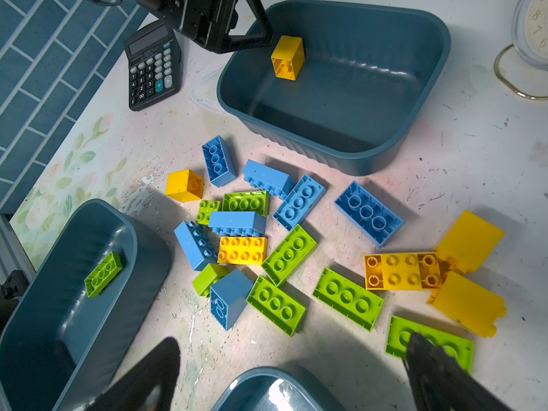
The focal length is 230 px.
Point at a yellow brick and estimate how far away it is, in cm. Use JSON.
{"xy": [287, 59], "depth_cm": 31.5}
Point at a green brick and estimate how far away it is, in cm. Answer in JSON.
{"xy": [395, 334], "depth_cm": 21.0}
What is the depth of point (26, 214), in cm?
50.9
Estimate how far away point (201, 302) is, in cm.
29.9
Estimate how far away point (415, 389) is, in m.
0.083
